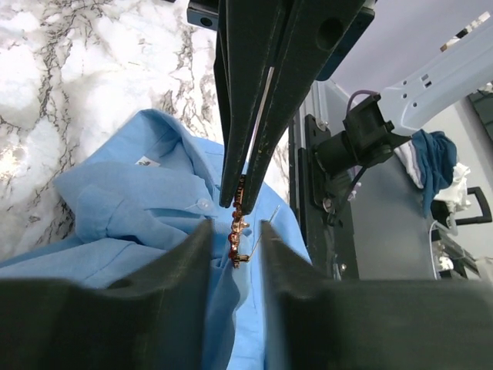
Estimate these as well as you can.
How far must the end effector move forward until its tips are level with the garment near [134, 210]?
1.8 centimetres.
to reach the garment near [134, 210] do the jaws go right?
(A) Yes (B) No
B
